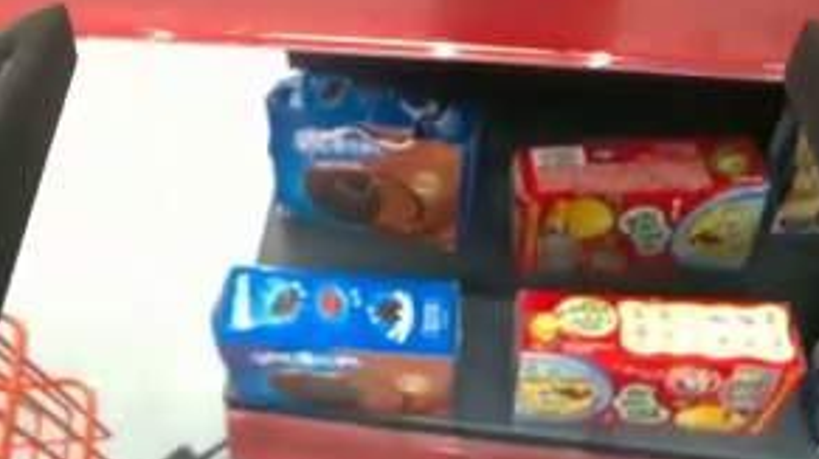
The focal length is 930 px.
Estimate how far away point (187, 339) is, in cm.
113.9
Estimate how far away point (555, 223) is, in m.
0.573
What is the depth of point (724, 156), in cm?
55.2
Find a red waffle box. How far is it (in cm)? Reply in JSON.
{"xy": [674, 364], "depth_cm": 47.4}
